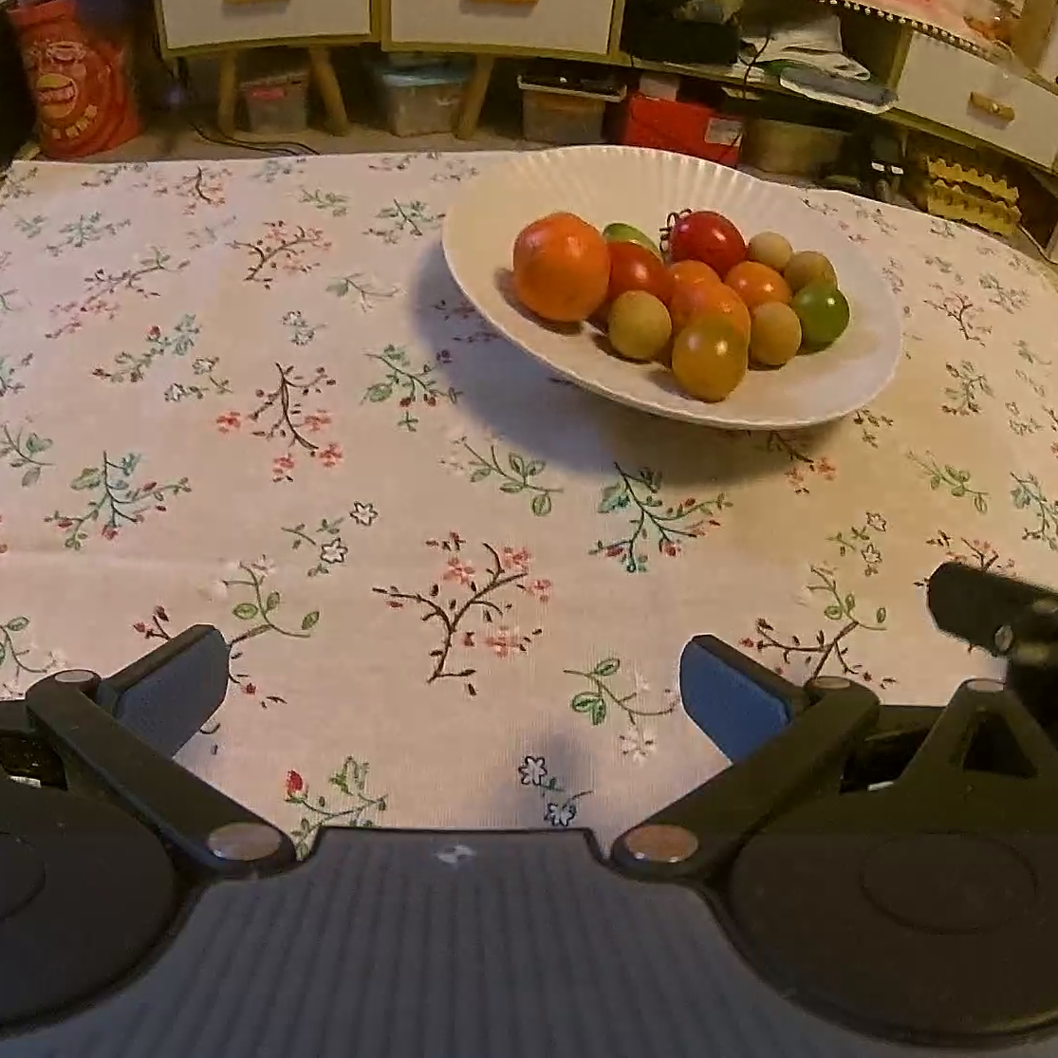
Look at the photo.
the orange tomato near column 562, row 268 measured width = 3.8 cm
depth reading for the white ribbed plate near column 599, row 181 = 34.6 cm
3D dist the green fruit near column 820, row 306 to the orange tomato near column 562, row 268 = 11.6 cm
